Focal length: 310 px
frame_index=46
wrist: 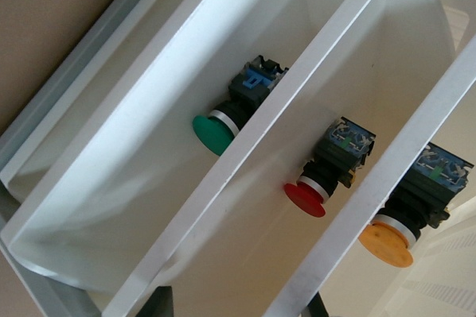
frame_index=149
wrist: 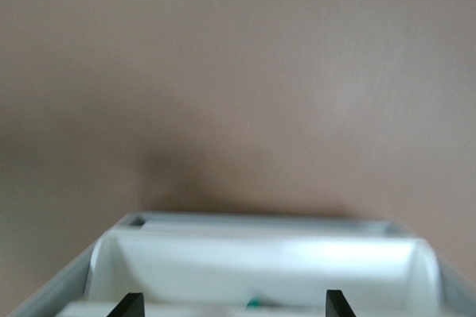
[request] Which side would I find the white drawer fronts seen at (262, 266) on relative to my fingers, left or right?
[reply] right
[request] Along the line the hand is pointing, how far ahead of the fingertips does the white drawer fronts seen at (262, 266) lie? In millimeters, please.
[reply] ~84 mm
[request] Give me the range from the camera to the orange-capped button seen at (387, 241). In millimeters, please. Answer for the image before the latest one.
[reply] ~192 mm
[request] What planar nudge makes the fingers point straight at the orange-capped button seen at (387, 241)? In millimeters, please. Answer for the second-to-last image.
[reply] 92 mm to the right, 22 mm up
